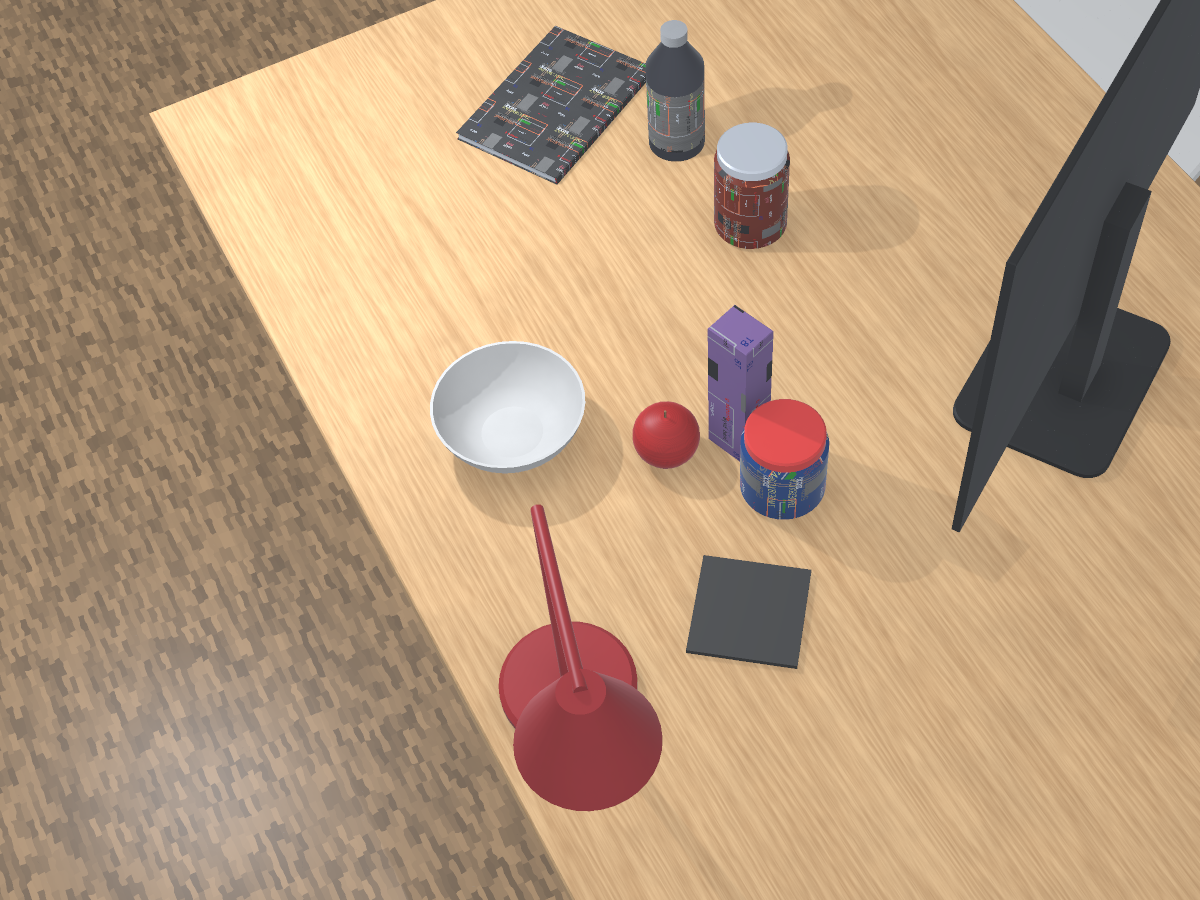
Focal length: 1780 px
[request] Distance from camera to the book near (554, 104) minus distance to the tile near (749, 611): what is it? Roughly is fine.
[reply] By about 40 centimeters.
[request] Please compute the straight-line distance between the bottle near (675, 95) and the spot at pixel (906, 690). Roughly is fine.
[reply] It comes to 73 centimeters.
[request] Check whether the distance from the camera to the jar near (784, 459) is below 390 centimeters. Answer yes or no.
[reply] Yes
[request] Distance of the bottle near (675, 95) from the lens? Roughly is fine.
[reply] The depth is 201 centimeters.
